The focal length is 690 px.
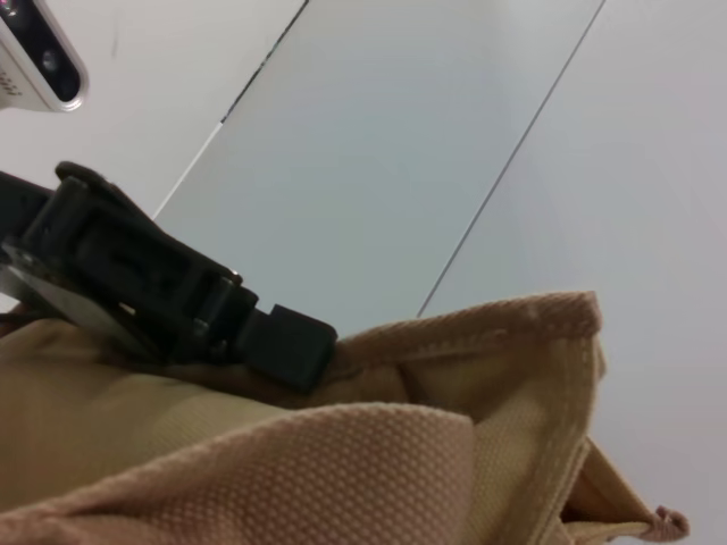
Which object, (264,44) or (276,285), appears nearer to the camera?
(276,285)

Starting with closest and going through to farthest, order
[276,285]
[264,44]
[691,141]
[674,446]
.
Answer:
[674,446] → [691,141] → [276,285] → [264,44]

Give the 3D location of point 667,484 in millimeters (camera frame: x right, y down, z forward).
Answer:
(215, 153, 505)

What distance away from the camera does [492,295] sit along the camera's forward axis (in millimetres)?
627

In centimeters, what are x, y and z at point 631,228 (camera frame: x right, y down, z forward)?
(22.6, -4.0, 60.2)

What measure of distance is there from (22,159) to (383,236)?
1.294ft

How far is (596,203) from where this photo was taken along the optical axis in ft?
2.05

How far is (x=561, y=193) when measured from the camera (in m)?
0.65

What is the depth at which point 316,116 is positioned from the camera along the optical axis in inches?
32.52

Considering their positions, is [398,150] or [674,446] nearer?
[674,446]

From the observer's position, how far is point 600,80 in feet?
2.24

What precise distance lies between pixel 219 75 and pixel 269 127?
100 mm

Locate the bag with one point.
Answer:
[341, 476]

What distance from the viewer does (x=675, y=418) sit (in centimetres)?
52.3

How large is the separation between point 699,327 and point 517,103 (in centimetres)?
29.3

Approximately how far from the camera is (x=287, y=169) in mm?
806

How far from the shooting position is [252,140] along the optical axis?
0.85m

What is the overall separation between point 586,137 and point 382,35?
308 millimetres
